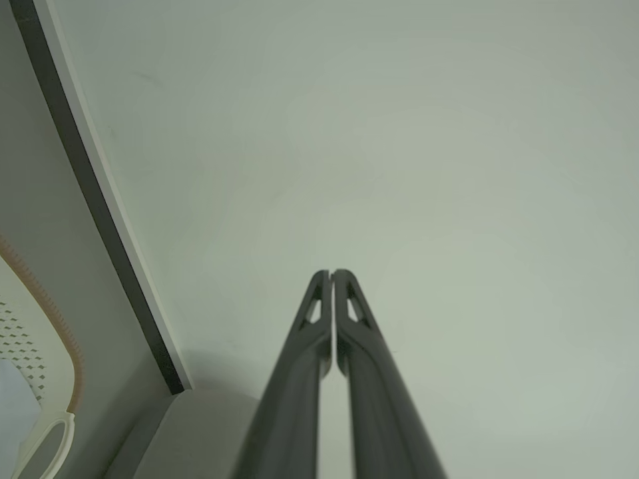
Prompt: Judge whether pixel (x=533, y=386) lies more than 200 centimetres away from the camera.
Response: no

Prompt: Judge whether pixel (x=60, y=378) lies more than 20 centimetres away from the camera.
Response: yes

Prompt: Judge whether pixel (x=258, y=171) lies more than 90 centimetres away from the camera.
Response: no

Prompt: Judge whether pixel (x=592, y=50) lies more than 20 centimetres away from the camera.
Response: yes

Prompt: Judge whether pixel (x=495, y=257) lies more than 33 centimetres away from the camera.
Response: yes

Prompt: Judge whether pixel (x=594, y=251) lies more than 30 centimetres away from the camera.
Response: yes

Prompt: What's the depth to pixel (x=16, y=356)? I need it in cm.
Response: roughly 39.3 centimetres

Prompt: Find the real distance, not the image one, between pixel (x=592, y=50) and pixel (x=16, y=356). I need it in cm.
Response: roughly 90.3 centimetres

